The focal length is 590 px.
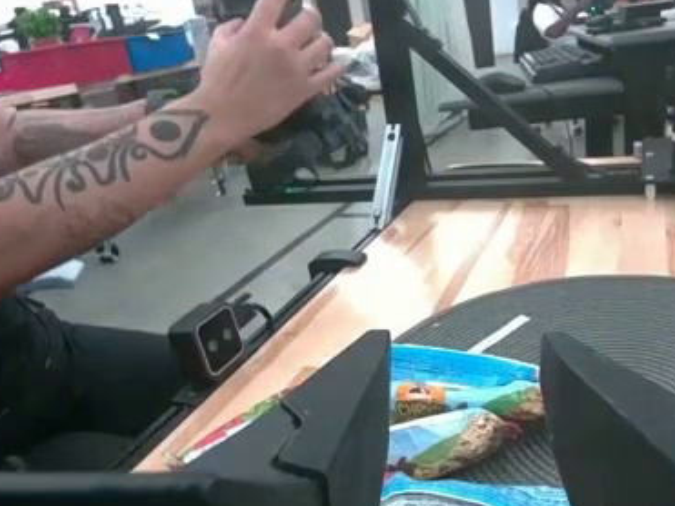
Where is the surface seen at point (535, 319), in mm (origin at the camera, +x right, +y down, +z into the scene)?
(158, 53, 456)

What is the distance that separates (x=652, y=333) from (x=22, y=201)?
1.440 feet

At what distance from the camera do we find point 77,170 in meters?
0.41

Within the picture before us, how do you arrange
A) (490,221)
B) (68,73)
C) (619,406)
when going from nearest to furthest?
(619,406) → (490,221) → (68,73)

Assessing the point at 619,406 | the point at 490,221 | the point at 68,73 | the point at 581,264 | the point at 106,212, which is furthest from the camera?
the point at 68,73

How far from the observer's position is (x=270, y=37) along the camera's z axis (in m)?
0.43

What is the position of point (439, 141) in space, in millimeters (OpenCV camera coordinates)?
(148, -161, 842)

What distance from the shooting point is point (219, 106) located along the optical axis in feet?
1.40

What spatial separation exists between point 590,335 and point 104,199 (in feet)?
1.16

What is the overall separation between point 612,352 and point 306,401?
0.37 m

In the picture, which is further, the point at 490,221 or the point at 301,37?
the point at 490,221

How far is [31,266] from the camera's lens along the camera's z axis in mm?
421

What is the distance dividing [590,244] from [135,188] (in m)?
0.42

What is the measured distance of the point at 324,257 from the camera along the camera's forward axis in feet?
2.15

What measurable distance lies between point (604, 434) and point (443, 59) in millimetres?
718

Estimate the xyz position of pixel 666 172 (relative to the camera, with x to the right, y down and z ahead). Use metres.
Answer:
(0.393, -0.097, 0.663)

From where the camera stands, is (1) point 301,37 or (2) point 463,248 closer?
(1) point 301,37

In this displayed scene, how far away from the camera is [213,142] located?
1.405 ft

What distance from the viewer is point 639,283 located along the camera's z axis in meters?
0.48

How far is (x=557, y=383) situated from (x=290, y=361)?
39.1cm

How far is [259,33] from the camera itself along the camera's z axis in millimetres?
424

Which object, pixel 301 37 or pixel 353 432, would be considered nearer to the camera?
pixel 353 432

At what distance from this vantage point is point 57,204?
1.344 feet
